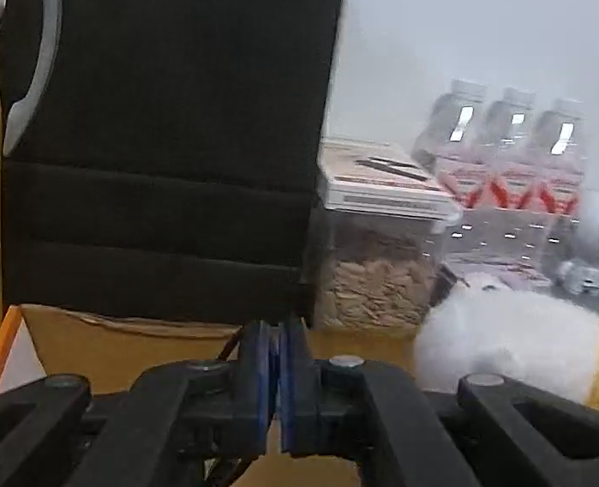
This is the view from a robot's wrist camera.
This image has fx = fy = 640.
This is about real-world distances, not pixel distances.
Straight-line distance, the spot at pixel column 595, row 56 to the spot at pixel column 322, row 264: 0.40 m.
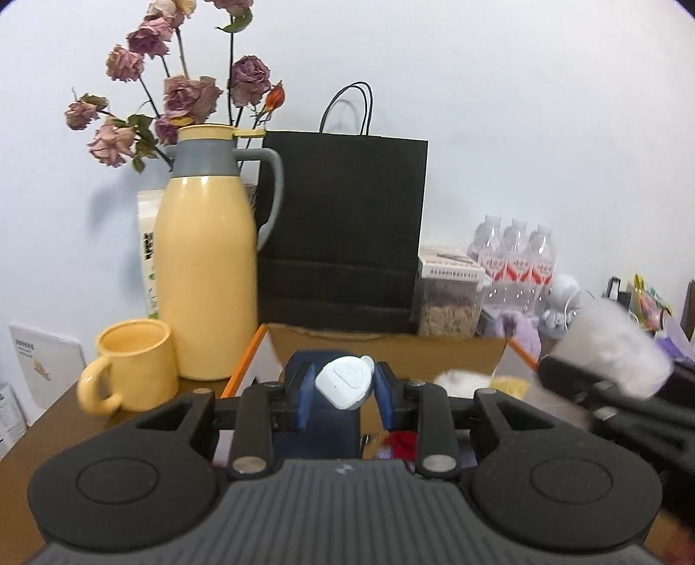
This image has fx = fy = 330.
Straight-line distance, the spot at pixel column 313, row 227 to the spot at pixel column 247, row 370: 0.26 m.
